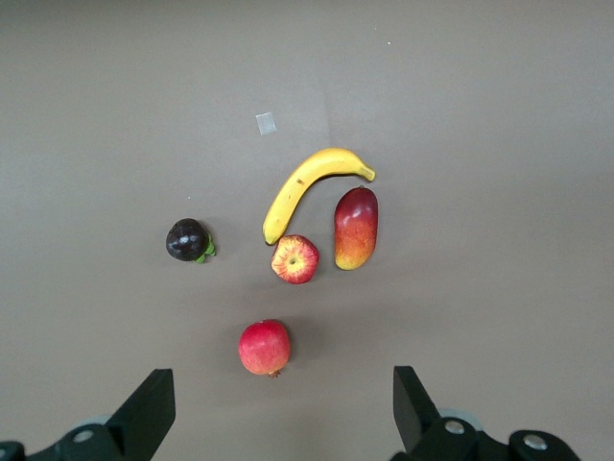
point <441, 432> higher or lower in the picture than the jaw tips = lower
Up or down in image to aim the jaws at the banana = up
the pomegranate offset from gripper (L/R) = 58 mm left
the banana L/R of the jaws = right
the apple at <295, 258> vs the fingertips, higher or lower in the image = higher
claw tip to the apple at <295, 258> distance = 362 mm
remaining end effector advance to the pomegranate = 365 mm
